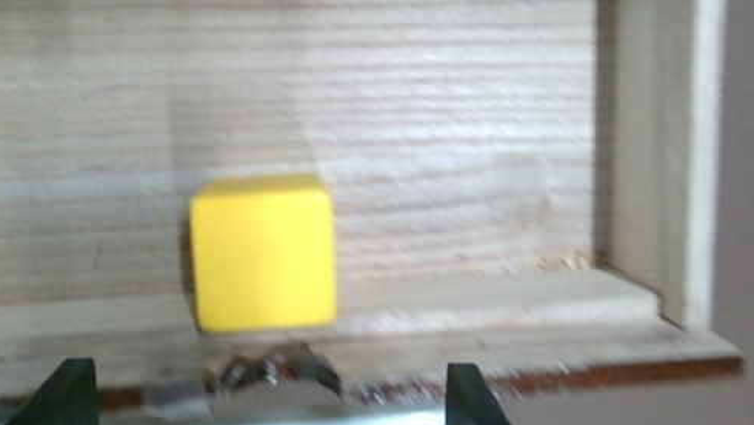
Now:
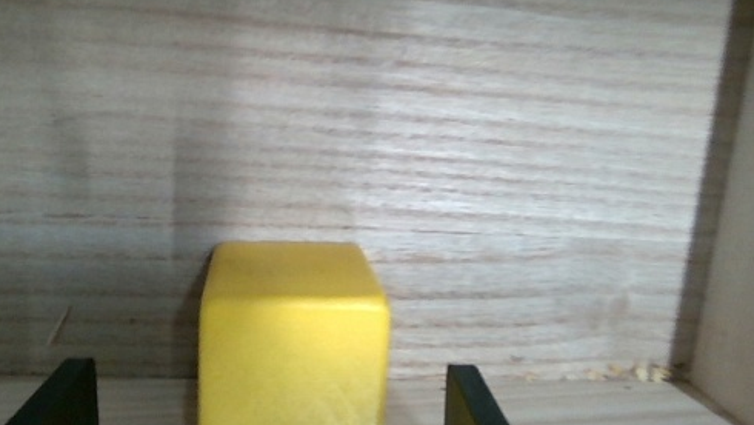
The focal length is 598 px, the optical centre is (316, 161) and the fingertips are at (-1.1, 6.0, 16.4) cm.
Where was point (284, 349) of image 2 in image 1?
[254, 234]
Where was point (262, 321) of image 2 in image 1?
[234, 213]
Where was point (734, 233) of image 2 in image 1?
[625, 135]
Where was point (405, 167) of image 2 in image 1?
[352, 106]
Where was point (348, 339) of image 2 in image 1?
[301, 223]
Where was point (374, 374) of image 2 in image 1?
[325, 250]
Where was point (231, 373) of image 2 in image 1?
[217, 255]
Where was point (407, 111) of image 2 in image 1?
[348, 63]
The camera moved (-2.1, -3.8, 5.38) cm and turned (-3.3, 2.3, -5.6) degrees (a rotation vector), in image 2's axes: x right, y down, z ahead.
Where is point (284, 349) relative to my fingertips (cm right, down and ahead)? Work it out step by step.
Match in image 1: (254, 234)
Lens distortion: small
Corrected for the turn = (254, 234) rotated by (3.3, -2.3, 5.6) degrees = (225, 192)
Disparity in y = 192 - 349 = -157 px
Pixels from centre = 192 - 161 = 31 px
Depth = (focal length * move down - pixels from centre * move ahead) / disparity = (598 * (-3.8) - 31 * 5.38) / (-157) = (-2272.4 - 166.78) / (-157) = -2439.18 / (-157) = 15.5 cm
Right of the camera = (x - centre x) * depth / focal length = (284 - 316) * 15.5 / 598 = -0.8 cm
Down from the camera = (y - centre y) * depth / focal length = (349 - 161) * 15.5 / 598 = 4.9 cm
From the fingertips = (right, down, depth) - fingertips = (-0.8, 4.9, 15.5) - (-1.1, 6.0, 16.4) = (0.3, -1.1, -0.9) cm
Between the fingers? maybe
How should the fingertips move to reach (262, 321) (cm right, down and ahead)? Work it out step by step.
Match in image 1: (234, 213)
Lens distortion: small
Corrected for the turn = (234, 213) rotated by (3.3, -2.3, 5.6) degrees = (207, 169)
Disparity in y = 169 - 321 = -152 px
Pixels from centre = 169 - 161 = 8 px
Depth = (focal length * move down - pixels from centre * move ahead) / disparity = (598 * (-3.8) - 8 * 5.38) / (-152) = (-2272.4 - 43.04) / (-152) = -2315.44 / (-152) = 15.2 cm
Right of the camera = (x - centre x) * depth / focal length = (262 - 316) * 15.2 / 598 = -1.4 cm
Down from the camera = (y - centre y) * depth / focal length = (321 - 161) * 15.2 / 598 = 4.1 cm
From the fingertips = (right, down, depth) - fingertips = (-1.4, 4.1, 15.2) - (-1.1, 6.0, 16.4) = (-0.3, -1.9, -1.2) cm
Between the fingers? no
